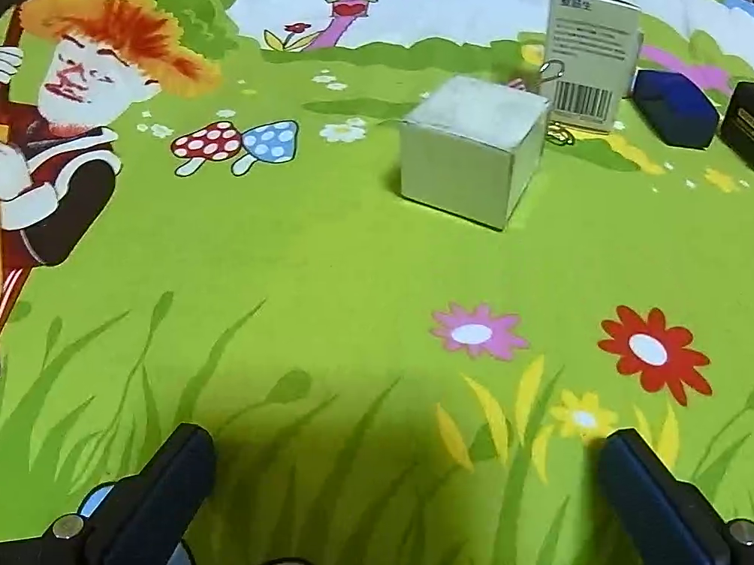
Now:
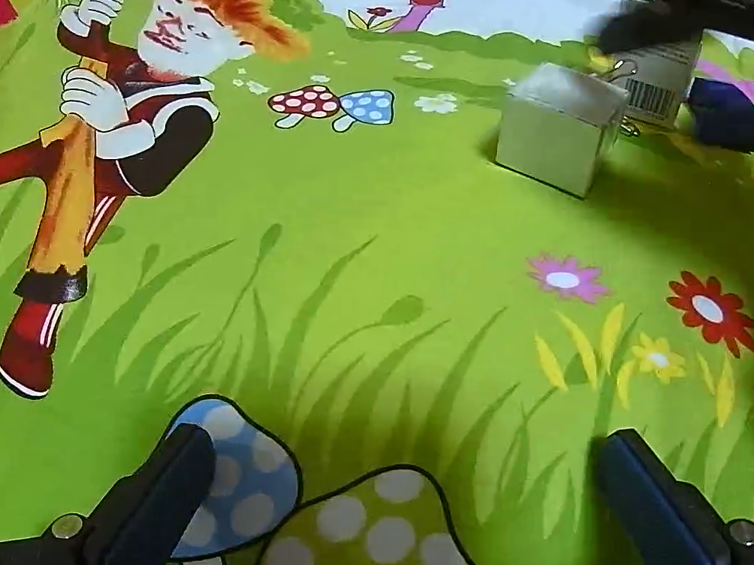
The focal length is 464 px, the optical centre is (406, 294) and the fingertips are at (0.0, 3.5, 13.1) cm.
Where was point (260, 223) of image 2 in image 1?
[154, 291]
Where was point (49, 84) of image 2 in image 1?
out of view
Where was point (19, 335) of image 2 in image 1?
out of view
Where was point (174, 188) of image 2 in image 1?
[77, 254]
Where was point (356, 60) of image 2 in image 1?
[266, 87]
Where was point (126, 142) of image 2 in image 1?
[30, 209]
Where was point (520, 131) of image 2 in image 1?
[421, 162]
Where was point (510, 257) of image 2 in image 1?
[411, 312]
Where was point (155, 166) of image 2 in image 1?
[57, 232]
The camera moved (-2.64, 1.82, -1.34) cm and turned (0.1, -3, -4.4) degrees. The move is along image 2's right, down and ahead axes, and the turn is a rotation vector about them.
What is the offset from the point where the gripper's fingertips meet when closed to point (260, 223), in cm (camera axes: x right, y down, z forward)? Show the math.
Same point in image 1: (154, 291)
Lens distortion: too large to triangulate
Depth by eye ≈ 16.0 cm
Right of the camera ≈ -5.2 cm
Down from the camera ≈ -2.5 cm
From the fingertips = (right, down, depth) − fingertips = (-5.2, -2.5, 16.0) − (0.0, 3.5, 13.1) = (-5.2, -6.0, 2.9) cm
Between the fingers? no
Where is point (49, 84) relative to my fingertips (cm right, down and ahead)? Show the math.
Same point in image 1: out of view, so can't triangulate
Depth by eye ≈ 14.2 cm
Right of the camera ≈ -15.6 cm
Down from the camera ≈ -9.2 cm
From the fingertips = (right, down, depth) − fingertips = (-15.6, -9.2, 14.2) − (0.0, 3.5, 13.1) = (-15.6, -12.7, 1.1) cm
Between the fingers? no
